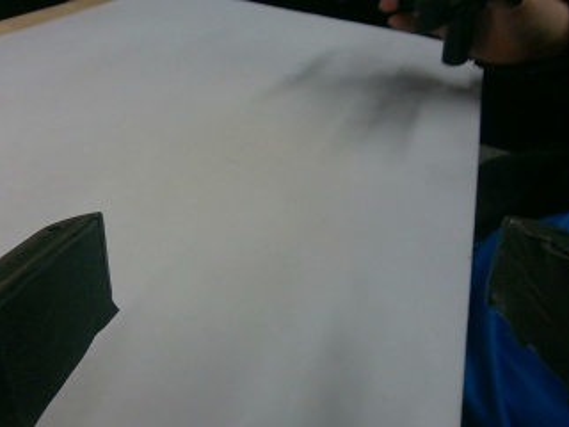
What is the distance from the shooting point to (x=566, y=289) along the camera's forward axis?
72 mm

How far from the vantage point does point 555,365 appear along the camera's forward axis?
75 millimetres

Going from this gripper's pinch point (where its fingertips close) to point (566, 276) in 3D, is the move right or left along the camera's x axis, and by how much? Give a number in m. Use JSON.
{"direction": "right", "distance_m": 0.048}

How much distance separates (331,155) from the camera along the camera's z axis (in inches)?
11.76

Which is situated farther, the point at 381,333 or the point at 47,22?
the point at 47,22

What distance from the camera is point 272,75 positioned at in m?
0.398

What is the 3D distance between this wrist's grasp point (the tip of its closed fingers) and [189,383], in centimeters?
8.9

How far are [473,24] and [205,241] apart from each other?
32.0cm

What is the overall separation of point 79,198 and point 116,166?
1.50 inches

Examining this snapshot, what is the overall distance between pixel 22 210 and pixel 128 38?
11.71 inches

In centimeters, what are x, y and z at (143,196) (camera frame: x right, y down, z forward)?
(-9.0, -1.1, 24.0)

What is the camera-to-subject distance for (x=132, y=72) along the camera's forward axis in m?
0.372

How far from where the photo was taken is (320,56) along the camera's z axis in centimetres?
45.0

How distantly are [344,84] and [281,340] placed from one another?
0.296 metres

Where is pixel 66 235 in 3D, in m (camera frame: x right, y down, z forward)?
(-0.044, 0.004, 0.075)

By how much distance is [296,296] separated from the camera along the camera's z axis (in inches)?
7.86

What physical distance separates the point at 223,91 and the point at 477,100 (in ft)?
0.840

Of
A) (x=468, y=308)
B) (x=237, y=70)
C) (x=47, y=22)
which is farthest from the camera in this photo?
(x=47, y=22)

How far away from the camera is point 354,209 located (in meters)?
0.256

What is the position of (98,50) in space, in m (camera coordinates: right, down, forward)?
(-0.200, -0.175, 0.402)

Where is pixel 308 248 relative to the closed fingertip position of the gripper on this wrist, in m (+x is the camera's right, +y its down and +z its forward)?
(0.011, 0.013, 0.111)

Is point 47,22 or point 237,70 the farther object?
point 47,22

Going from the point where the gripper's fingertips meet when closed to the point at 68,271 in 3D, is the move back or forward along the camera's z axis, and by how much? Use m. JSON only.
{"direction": "back", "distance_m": 0.041}

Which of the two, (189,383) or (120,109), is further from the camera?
(120,109)

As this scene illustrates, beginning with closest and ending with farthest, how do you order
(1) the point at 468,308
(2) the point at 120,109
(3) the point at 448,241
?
(1) the point at 468,308, (3) the point at 448,241, (2) the point at 120,109

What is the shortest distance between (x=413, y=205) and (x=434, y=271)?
0.057m

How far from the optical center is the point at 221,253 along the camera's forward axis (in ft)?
0.702
